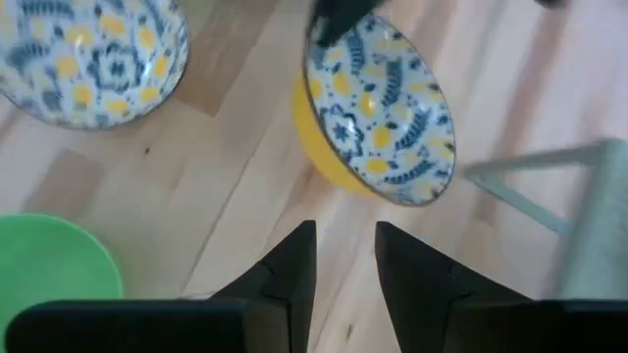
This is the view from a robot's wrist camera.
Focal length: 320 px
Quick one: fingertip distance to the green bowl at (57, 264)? 9.6in
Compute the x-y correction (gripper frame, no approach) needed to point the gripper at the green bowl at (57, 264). 8.0in to the left / 3.4in down
